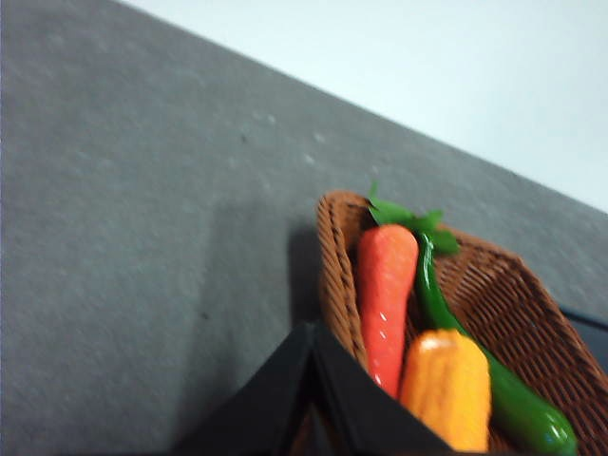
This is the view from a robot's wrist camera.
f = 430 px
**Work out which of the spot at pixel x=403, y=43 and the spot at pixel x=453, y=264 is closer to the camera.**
spot at pixel x=453, y=264

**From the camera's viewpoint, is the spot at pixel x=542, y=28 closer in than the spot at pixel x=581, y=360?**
no

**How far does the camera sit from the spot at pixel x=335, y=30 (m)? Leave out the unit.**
0.67

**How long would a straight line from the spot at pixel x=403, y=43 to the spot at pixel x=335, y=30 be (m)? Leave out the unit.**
0.11

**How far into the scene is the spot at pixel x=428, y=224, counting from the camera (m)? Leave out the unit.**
0.33

